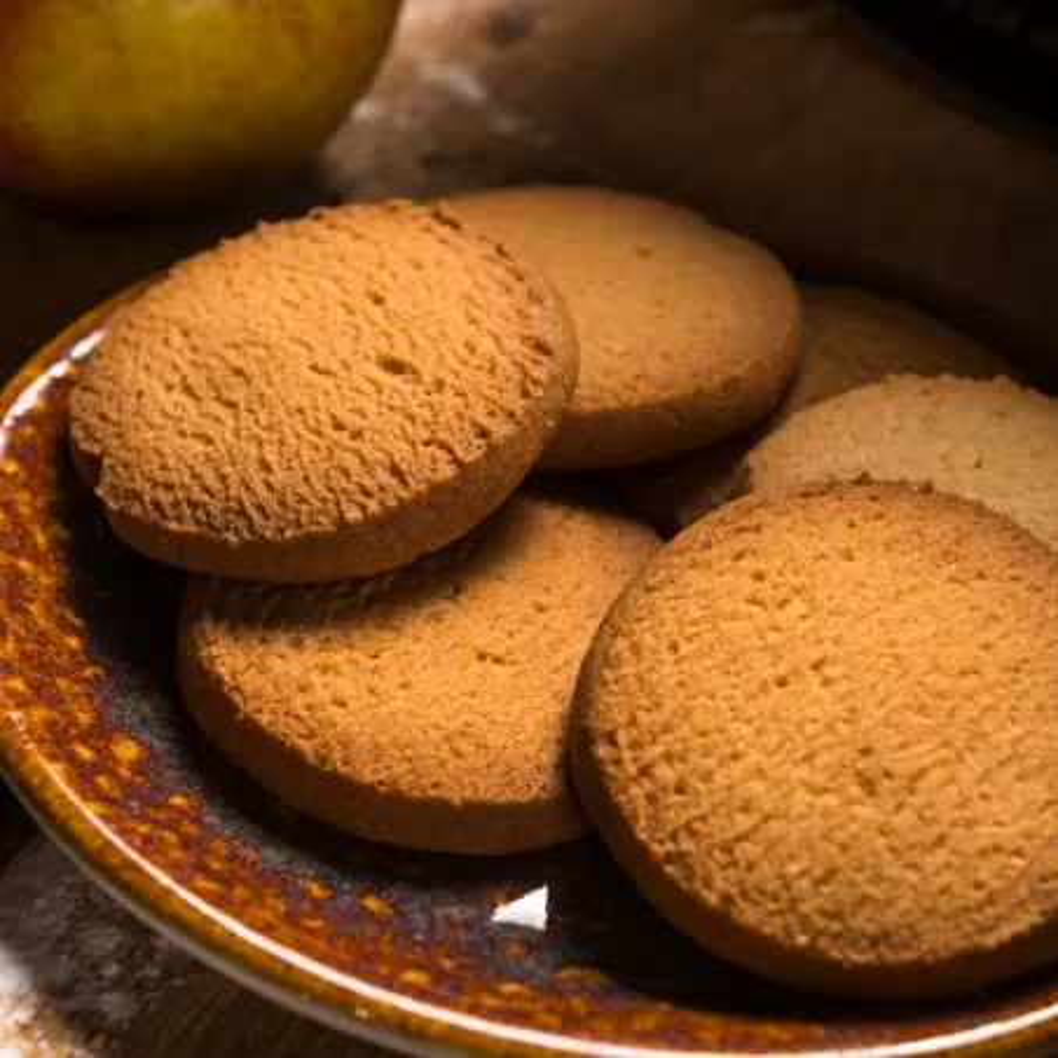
Q1. How long is the golden brown cookie at (321, 396) at its longest point (metres)?
A1. Around 0.063 meters long.

Q2. Tell me the distance from the viewpoint to the golden brown cookie at (321, 396). I need it in metres.
A2. Close to 0.289 meters.

